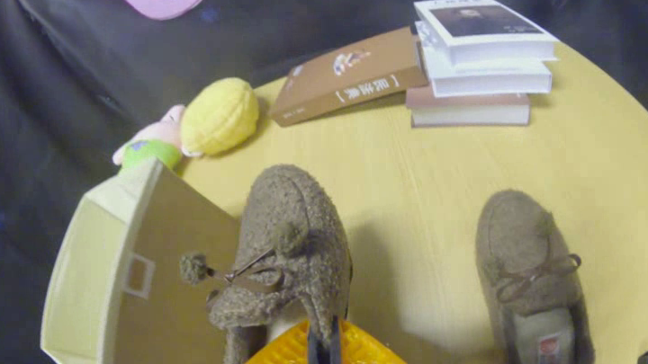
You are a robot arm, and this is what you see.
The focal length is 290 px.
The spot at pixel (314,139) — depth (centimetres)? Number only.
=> 46.1
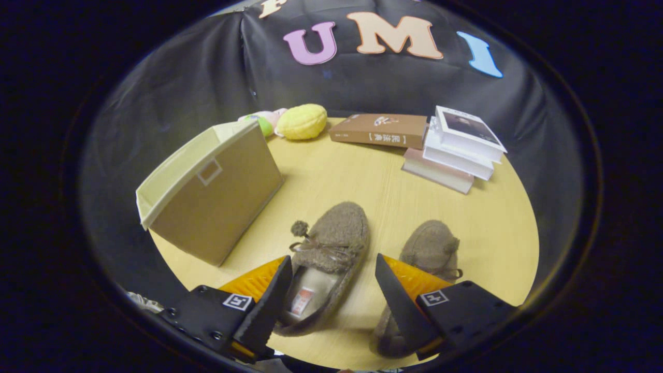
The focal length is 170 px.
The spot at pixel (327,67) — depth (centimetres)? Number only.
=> 58.5
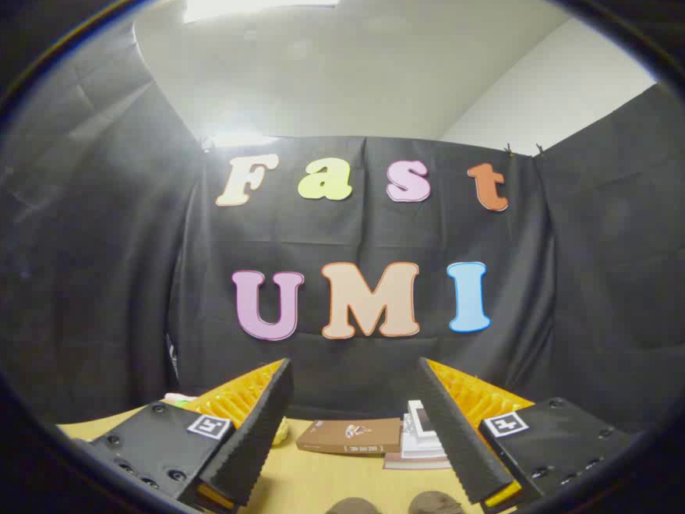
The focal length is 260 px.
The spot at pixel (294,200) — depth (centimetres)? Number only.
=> 112.7
